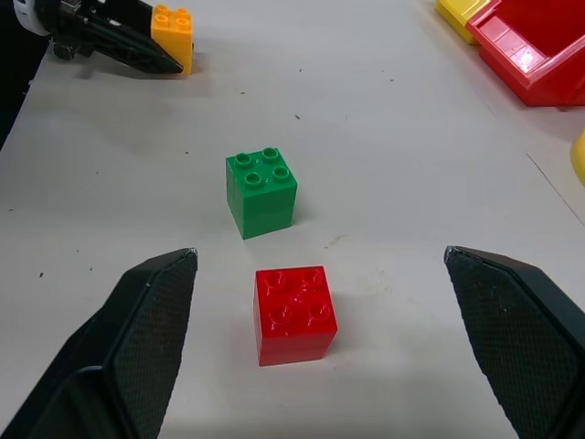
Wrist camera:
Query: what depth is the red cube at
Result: 5.6 inches
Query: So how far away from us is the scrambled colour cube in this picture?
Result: not in the image
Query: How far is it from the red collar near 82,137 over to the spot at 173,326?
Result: can't see any red collar
